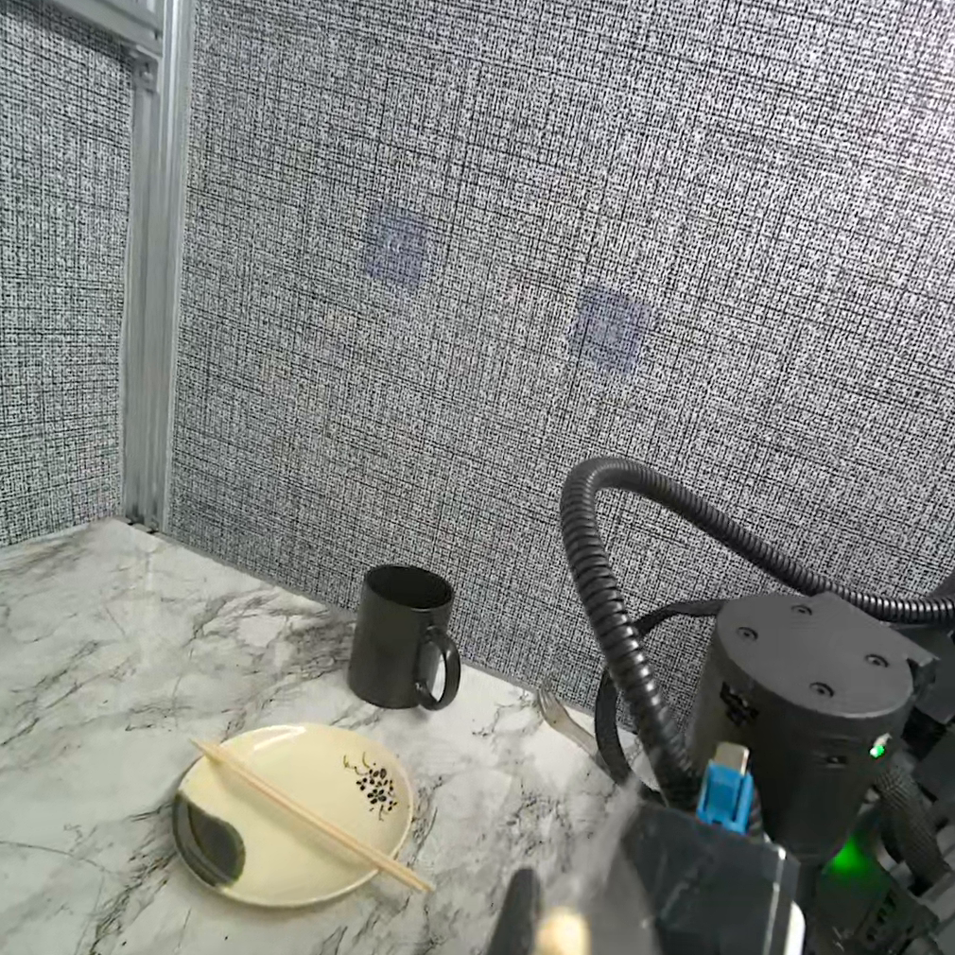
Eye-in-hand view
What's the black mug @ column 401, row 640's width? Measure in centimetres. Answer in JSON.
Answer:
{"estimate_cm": 8.4}
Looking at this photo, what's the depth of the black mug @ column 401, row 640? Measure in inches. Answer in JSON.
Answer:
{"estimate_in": 20.8}
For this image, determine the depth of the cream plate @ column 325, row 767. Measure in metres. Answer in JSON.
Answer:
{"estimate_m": 0.459}
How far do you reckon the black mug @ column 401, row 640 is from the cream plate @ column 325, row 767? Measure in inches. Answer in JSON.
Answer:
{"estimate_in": 4.3}
